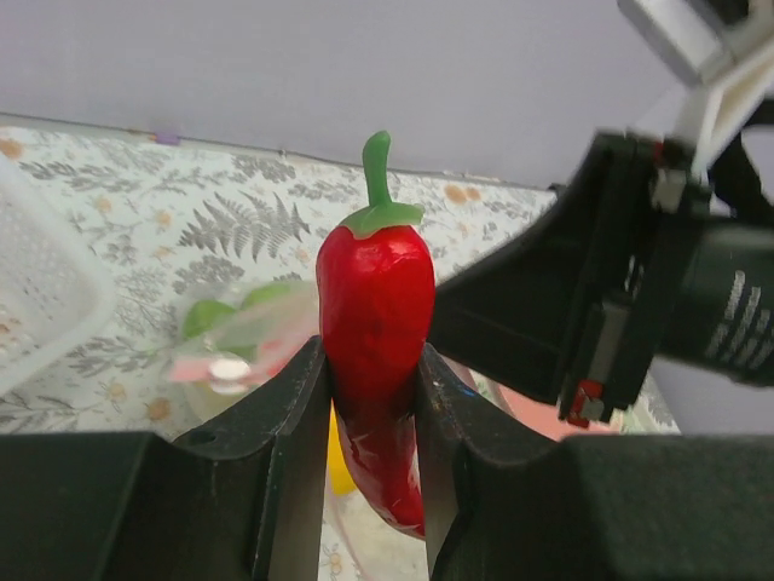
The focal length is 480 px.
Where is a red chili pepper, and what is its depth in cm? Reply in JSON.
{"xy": [375, 263], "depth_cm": 10.8}
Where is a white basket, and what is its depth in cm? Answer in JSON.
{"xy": [57, 291], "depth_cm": 36.3}
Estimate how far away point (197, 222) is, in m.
0.522
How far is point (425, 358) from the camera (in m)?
0.123
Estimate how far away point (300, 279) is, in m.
0.543
